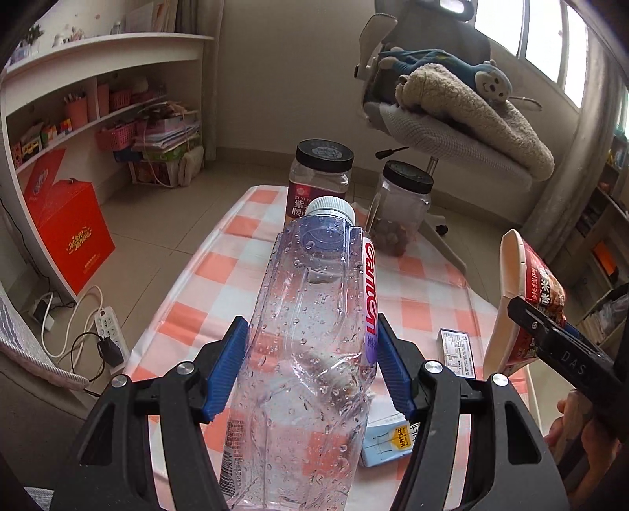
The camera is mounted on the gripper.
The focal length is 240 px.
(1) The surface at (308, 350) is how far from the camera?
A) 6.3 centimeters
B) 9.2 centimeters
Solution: B
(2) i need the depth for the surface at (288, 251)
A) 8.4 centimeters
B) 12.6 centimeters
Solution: B
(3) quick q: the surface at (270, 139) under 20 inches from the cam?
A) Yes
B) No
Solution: B
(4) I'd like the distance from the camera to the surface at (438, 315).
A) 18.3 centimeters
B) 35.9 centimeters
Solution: B
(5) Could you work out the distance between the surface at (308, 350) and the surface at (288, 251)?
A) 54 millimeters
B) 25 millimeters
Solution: A
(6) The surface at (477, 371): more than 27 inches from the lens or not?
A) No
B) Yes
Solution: A
